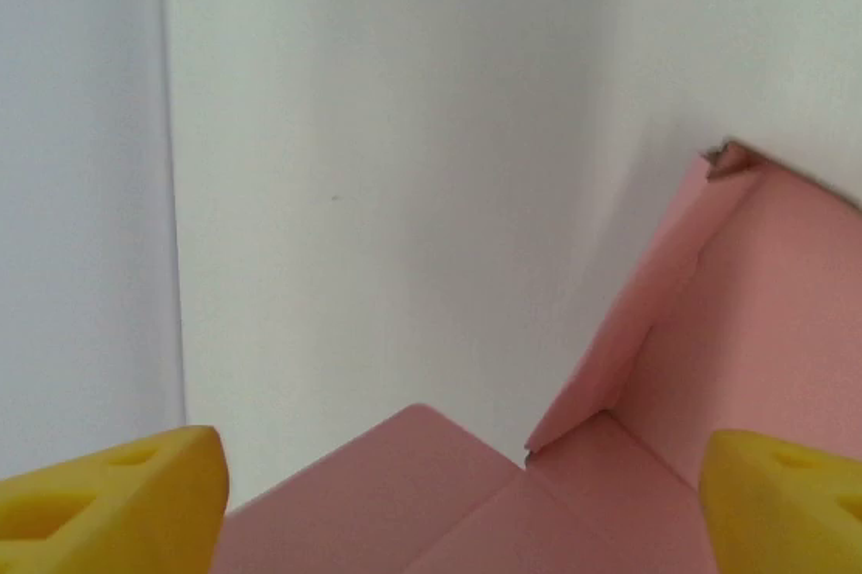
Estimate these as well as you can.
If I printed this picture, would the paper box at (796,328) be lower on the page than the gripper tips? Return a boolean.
False.
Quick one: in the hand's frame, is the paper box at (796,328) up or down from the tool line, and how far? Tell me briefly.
Go 2.4 cm down.
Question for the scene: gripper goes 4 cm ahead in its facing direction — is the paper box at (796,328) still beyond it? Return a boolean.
True
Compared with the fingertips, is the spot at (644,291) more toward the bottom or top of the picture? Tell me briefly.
The spot at (644,291) is nearer the top of the picture than the fingertips.
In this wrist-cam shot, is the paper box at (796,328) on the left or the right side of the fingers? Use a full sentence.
To line up with the paper box at (796,328), the gripper must shift right.
